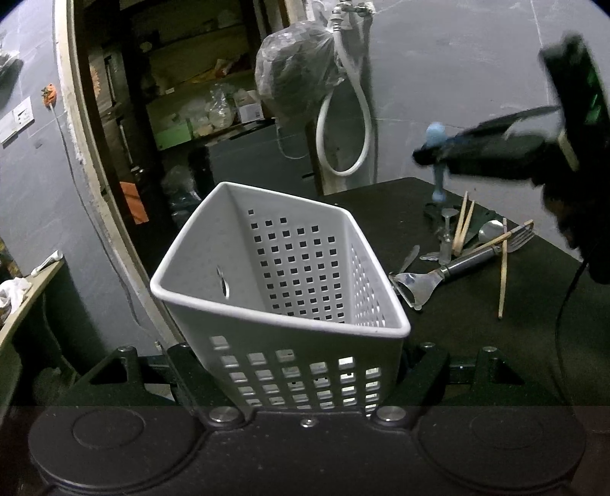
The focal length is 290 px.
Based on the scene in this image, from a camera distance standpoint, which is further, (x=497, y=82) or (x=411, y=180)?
(x=411, y=180)

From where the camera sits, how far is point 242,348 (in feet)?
0.31

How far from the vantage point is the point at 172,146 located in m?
1.65

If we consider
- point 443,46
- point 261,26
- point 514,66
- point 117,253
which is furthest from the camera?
point 261,26

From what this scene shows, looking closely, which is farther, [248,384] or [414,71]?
[414,71]

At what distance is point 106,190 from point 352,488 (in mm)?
979

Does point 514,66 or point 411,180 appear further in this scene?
point 411,180

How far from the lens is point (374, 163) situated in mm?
855

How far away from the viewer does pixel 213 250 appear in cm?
14.9

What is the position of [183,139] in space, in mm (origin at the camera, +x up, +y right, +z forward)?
(840, -838, 1655)

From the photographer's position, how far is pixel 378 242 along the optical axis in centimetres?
43.1

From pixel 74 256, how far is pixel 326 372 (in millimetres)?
1004

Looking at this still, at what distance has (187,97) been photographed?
5.302 ft

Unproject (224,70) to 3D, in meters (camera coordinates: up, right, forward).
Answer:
(1.320, -0.575, 1.550)

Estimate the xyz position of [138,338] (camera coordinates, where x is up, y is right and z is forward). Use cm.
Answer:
(-28.1, -65.3, 92.8)

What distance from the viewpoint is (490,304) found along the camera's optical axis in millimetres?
273

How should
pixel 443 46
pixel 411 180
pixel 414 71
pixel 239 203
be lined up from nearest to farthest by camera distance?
pixel 239 203, pixel 443 46, pixel 414 71, pixel 411 180

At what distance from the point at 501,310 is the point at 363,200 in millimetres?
383

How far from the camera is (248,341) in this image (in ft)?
0.30

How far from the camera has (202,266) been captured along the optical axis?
0.432ft

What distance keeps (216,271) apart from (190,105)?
2.03 metres

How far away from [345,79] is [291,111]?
0.568 ft

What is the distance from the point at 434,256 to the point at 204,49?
203.5cm
